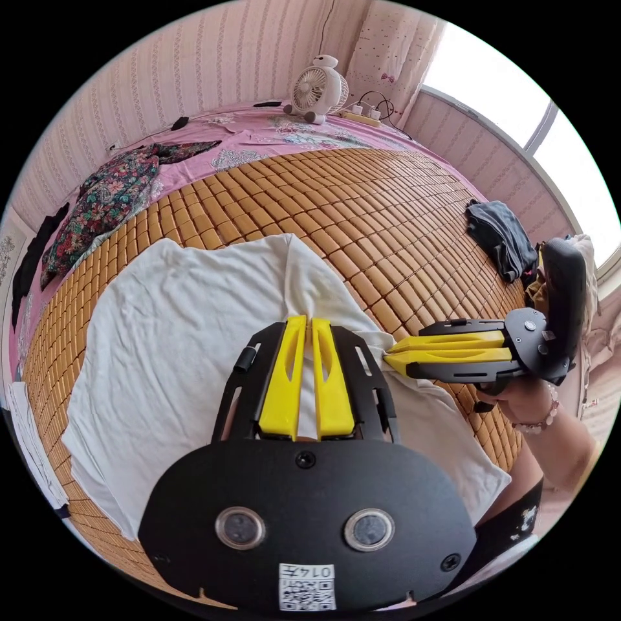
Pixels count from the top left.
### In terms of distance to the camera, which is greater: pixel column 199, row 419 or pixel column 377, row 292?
Pixel column 377, row 292.

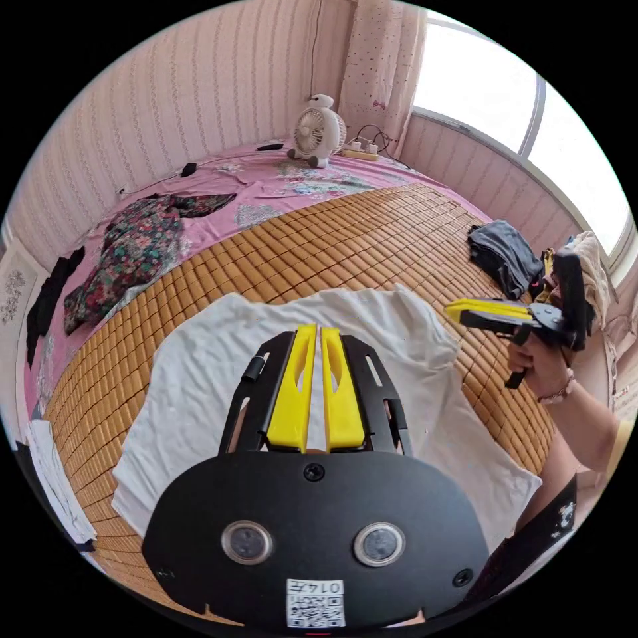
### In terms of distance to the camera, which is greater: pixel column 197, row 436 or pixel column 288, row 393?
Pixel column 197, row 436.

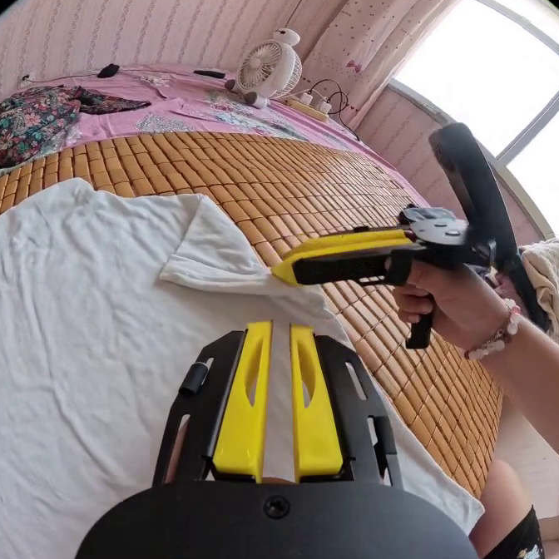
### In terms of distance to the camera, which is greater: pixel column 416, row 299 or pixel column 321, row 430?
Pixel column 416, row 299.

